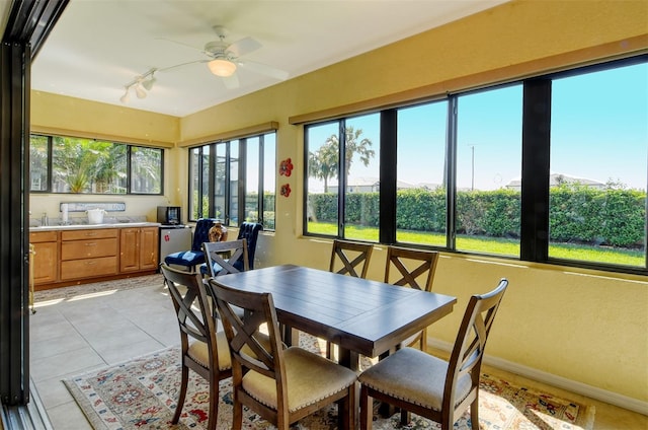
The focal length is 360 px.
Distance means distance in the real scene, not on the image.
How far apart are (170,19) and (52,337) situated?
3.08 m

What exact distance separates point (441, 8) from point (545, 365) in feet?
9.39

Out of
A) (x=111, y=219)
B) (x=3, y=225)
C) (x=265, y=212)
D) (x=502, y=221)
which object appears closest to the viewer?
(x=3, y=225)

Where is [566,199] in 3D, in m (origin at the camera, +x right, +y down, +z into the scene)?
(1.79, -0.12, 2.63)

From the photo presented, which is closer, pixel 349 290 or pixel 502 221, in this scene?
pixel 349 290

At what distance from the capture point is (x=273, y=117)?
15.6 ft

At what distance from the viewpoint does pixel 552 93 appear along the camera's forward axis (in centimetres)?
267

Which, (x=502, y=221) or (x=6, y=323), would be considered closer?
(x=6, y=323)

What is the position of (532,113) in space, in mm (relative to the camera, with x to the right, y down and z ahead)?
(1605, -785, 2748)

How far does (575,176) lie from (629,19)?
1021mm

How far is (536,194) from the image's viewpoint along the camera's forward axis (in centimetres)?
273

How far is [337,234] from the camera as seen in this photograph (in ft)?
13.7

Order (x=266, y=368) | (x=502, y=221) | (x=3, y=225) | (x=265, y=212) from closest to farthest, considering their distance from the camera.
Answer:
(x=266, y=368), (x=3, y=225), (x=502, y=221), (x=265, y=212)

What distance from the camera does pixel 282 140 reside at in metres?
4.63

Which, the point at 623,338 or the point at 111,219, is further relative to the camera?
the point at 111,219

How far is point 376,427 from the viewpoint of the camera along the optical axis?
204cm

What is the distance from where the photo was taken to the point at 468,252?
10.2ft

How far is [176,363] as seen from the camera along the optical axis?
9.21 feet

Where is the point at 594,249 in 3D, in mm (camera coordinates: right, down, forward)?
(1924, 248, 2531)

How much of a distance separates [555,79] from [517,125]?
0.39 m

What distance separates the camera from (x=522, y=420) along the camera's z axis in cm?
214

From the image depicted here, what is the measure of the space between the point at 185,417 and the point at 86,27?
11.3 feet

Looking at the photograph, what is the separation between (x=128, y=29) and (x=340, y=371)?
11.5ft
